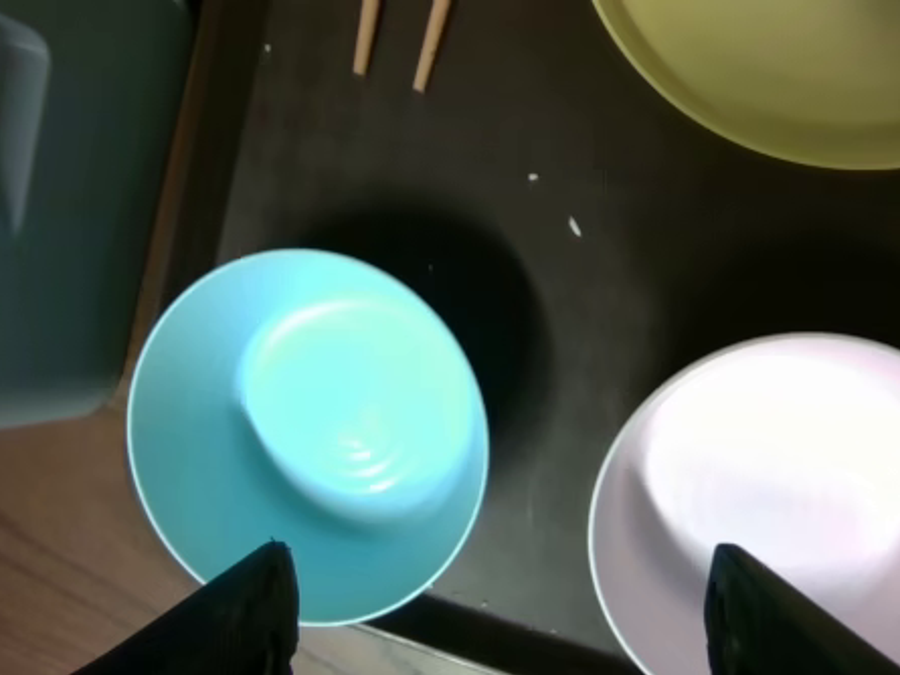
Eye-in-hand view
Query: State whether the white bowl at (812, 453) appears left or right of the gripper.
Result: right
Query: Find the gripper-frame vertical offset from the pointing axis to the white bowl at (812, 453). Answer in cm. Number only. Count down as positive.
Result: 5.1
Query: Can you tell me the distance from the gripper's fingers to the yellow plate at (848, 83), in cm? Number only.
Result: 20.5
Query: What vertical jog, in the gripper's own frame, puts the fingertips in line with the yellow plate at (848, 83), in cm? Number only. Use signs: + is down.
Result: -6.5
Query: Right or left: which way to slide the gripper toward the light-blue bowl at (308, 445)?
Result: left
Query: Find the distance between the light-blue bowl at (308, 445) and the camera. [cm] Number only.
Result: 25.2
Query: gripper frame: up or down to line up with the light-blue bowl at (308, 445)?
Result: down
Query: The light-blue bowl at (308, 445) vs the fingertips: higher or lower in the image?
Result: higher
